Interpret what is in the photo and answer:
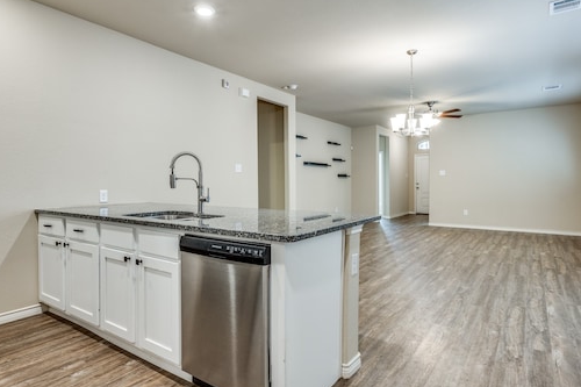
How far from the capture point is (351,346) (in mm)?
2096

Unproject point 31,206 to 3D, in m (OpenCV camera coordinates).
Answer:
(-2.07, 0.10, 2.78)

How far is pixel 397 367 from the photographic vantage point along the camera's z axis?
2.19m

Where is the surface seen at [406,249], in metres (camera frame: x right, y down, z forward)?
(1.84, 0.88, 5.68)

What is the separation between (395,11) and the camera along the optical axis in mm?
2895

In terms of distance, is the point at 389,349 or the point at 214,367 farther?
the point at 389,349

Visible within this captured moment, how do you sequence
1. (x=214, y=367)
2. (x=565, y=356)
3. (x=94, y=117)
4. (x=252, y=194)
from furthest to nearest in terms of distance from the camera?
(x=252, y=194) > (x=94, y=117) > (x=565, y=356) > (x=214, y=367)

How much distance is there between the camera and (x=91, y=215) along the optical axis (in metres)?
2.38

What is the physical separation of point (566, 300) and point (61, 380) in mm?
4111

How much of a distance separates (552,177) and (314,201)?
15.7ft

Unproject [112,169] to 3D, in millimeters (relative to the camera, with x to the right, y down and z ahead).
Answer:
(-1685, -235, 3272)

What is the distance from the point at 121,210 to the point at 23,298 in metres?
1.09

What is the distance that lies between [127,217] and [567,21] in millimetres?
4002

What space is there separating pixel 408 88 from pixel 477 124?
323 cm

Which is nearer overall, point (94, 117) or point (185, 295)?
point (185, 295)

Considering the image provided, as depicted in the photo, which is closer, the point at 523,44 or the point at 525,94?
the point at 523,44

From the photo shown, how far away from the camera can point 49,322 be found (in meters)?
2.75

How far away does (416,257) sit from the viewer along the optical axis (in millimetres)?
5117

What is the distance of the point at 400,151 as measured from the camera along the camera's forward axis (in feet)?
35.3

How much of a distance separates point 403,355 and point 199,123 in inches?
124

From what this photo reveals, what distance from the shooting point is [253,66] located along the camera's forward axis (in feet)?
14.1

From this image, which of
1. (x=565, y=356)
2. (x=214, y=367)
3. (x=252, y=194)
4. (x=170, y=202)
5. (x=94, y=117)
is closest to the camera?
(x=214, y=367)

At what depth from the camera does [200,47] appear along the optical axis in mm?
3656
